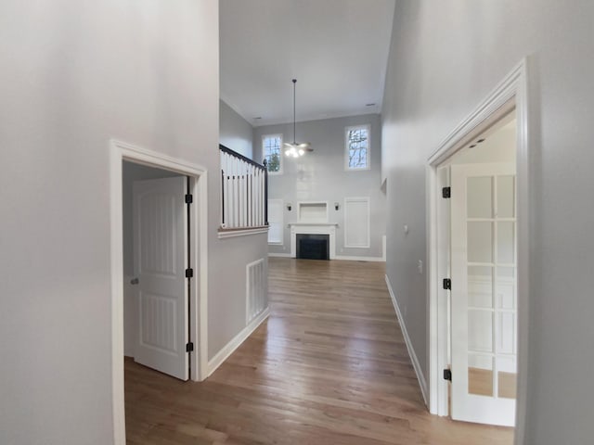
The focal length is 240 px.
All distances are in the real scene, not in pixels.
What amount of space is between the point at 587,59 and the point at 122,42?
2229mm

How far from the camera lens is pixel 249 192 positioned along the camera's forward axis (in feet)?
11.6

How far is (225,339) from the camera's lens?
280cm

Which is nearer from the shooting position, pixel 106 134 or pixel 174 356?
pixel 106 134

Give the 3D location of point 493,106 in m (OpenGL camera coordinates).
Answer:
(0.84, 0.50, -1.04)

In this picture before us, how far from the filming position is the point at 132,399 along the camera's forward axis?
2.13 meters

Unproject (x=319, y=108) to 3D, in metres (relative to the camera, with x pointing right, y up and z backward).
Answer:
(0.79, 3.99, -8.44)

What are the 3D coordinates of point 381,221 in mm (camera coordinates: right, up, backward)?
(3000, 49, -8562)

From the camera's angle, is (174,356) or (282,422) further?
(174,356)

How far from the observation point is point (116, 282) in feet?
5.01

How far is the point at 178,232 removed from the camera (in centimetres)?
235

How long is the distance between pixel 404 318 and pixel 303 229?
6.20 m

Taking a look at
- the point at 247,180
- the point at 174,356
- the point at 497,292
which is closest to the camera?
the point at 497,292

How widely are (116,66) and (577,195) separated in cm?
228

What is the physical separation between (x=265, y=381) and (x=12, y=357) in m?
1.88

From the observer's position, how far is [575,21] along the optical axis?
26.0 inches

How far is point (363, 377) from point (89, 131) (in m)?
2.97

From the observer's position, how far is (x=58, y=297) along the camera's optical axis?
125cm

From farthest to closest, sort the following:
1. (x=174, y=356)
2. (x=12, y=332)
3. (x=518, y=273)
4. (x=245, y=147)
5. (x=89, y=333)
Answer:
1. (x=245, y=147)
2. (x=174, y=356)
3. (x=89, y=333)
4. (x=12, y=332)
5. (x=518, y=273)

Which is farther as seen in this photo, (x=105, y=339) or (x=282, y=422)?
(x=282, y=422)

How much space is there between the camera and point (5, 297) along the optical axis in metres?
1.06

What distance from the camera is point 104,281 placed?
4.79 ft

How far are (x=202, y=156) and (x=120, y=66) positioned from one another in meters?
0.94
